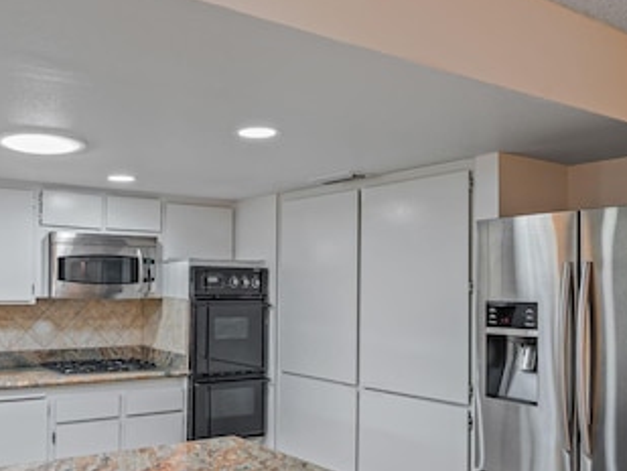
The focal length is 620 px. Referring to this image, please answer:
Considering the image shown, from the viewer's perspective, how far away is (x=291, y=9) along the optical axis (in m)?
1.60

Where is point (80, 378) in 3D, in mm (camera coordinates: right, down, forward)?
(-1449, 889, 3628)

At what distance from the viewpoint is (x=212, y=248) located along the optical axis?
4651mm

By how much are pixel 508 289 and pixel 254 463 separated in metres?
1.59

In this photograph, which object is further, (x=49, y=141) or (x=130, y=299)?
(x=130, y=299)

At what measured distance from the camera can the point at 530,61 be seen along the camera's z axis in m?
2.29

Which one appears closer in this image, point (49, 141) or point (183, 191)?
point (49, 141)

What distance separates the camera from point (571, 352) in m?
2.56

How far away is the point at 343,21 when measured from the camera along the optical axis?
5.63 feet

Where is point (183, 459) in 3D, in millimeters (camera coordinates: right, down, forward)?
(-338, 585, 1551)

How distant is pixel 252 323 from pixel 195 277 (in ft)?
1.75

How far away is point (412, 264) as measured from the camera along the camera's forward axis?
3.48 m

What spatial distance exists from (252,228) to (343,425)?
1.60m

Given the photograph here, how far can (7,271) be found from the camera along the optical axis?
145 inches

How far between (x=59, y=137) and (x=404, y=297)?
1963mm

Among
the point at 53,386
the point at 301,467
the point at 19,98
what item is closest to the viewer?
the point at 301,467

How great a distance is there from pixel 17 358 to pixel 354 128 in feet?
9.22

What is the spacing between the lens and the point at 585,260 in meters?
2.55

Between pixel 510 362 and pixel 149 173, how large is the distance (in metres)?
2.15

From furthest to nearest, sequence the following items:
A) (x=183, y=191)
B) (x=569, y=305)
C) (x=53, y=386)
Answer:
(x=183, y=191) > (x=53, y=386) > (x=569, y=305)

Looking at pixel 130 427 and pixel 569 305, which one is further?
pixel 130 427

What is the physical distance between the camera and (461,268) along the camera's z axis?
3.26 metres

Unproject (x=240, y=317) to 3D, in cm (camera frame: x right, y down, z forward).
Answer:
(-52, 57, 428)
